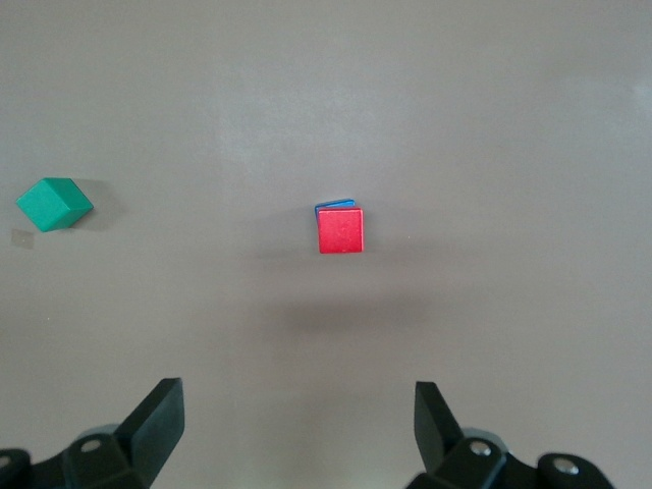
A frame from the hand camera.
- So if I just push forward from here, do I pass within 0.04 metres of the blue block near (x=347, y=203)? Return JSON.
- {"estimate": false}
